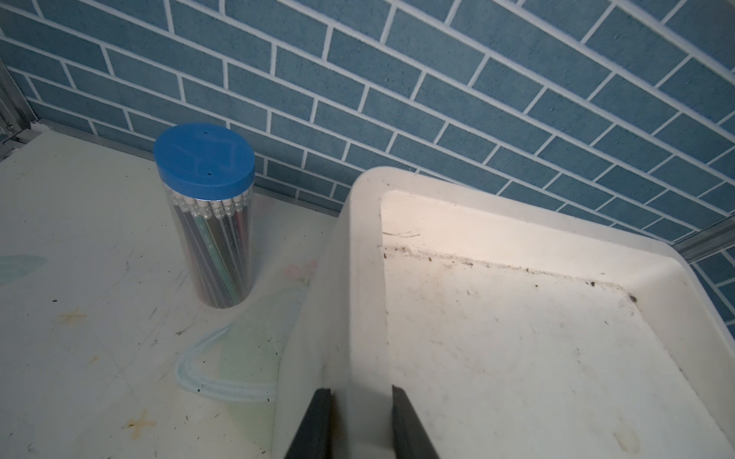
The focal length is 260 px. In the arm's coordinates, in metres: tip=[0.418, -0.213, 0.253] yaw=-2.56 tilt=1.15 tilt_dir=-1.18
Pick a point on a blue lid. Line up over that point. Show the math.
Blue lid: pixel (204, 166)
Going straight down, the gripper lands at: (359, 391)
Offset right in the image ≈ -0.100 m
Offset up in the image ≈ 0.142 m
Image right, in the arm's axes = (cos(yaw), sin(yaw)) = (cos(-2.56), sin(-2.56)) = (-0.836, -0.549)
Image up, in the arm's axes = (-sin(yaw), cos(yaw)) = (0.549, -0.836)
Move = offset right · image right + offset up · image up = -0.100 · (-0.836, -0.549) + 0.142 · (0.549, -0.836) = (0.162, -0.064) m
New position = tip + move = (0.418, -0.213) + (0.162, -0.064) = (0.580, -0.277) m
Length of the move = √(0.162² + (-0.064)²) = 0.174 m
Lined up before moving (within 0.02 m)? 0.174 ≥ 0.02, so no
